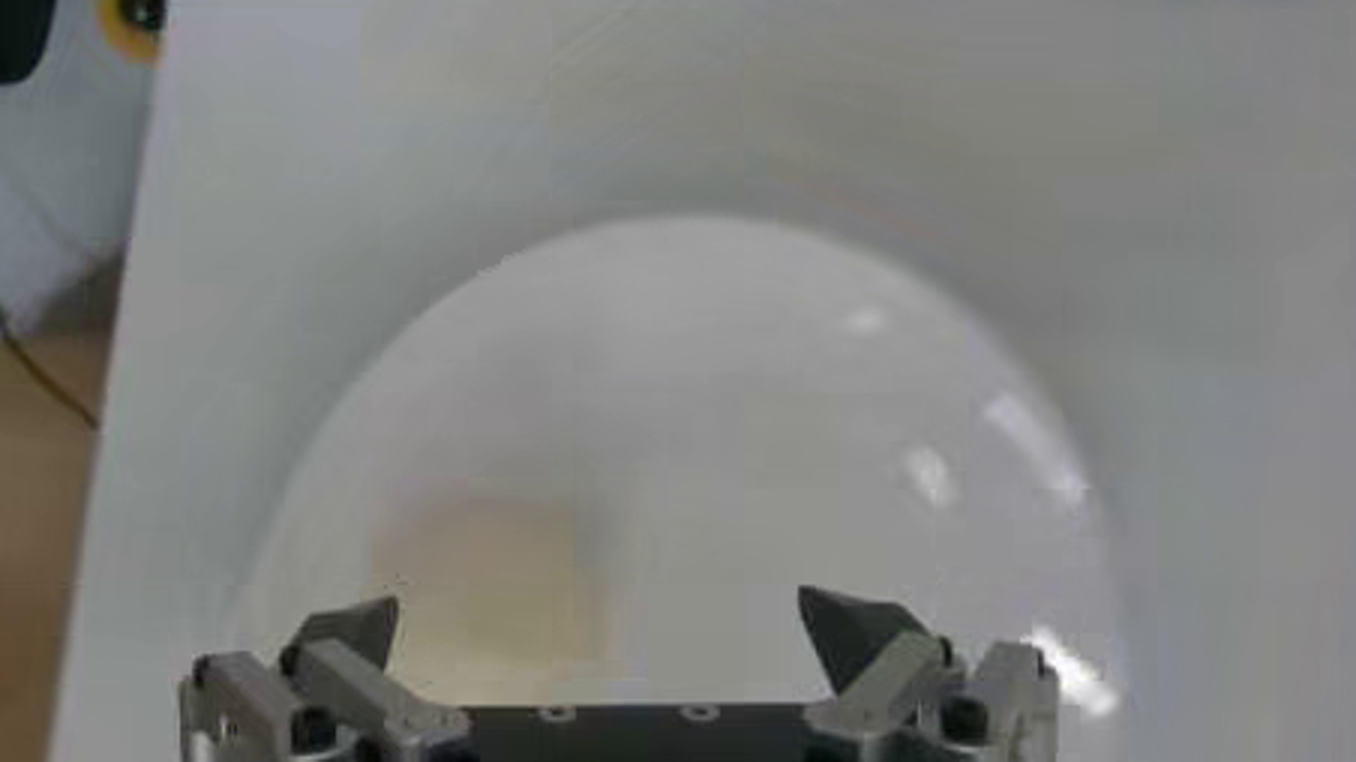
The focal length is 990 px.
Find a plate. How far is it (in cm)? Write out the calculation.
Position in the image: (700, 421)
Opposite edges: (324, 428), (1092, 525)
Size in pixels = √((1092 - 324)² + (525 - 428)²) = 774 px
Physical size ≈ 27.3 cm
Depth = focal length · physical size / size in pixels = 990 · 27.3 / 774 = 34.9 cm
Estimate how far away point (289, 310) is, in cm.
34.6
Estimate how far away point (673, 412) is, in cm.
35.8
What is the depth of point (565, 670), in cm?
35.3
